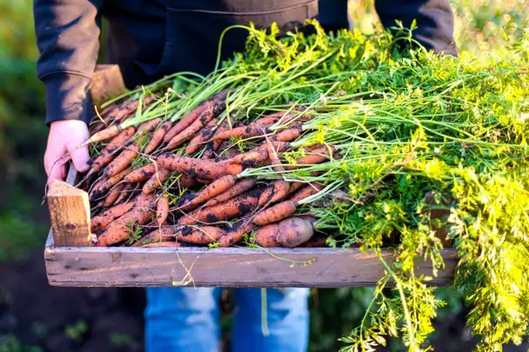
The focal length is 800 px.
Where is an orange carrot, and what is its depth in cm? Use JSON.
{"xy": [197, 166], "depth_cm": 117.0}
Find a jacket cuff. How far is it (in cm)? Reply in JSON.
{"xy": [67, 97], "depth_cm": 124.4}
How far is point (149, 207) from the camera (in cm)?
116.0
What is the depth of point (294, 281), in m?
1.102
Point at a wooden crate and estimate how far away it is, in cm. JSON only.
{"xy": [197, 262], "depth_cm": 109.1}
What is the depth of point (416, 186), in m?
1.042
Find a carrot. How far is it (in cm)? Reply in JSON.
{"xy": [223, 209], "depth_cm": 114.7}
